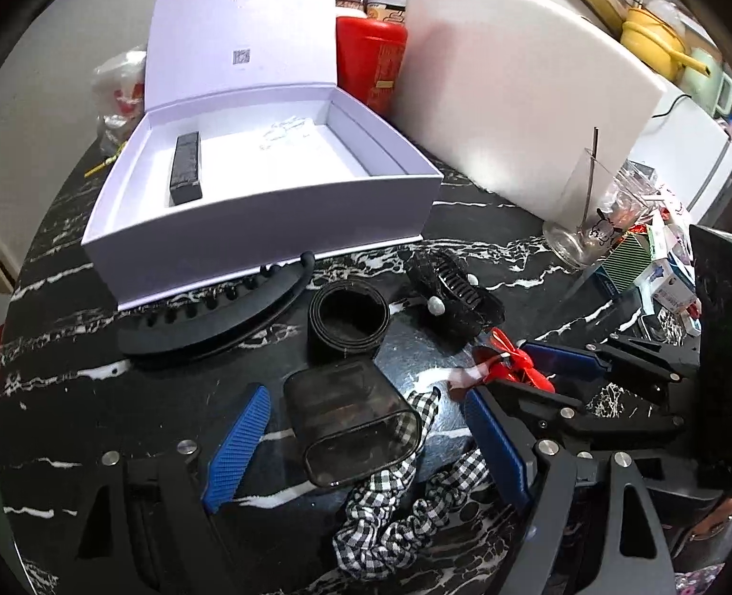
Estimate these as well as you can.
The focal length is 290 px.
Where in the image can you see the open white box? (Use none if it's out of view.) (252,224)
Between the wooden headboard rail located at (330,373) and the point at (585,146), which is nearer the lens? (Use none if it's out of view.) none
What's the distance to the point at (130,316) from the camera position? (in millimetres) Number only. 135
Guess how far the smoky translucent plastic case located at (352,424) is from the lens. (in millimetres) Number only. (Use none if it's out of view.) 95
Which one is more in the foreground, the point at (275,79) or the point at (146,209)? point at (146,209)
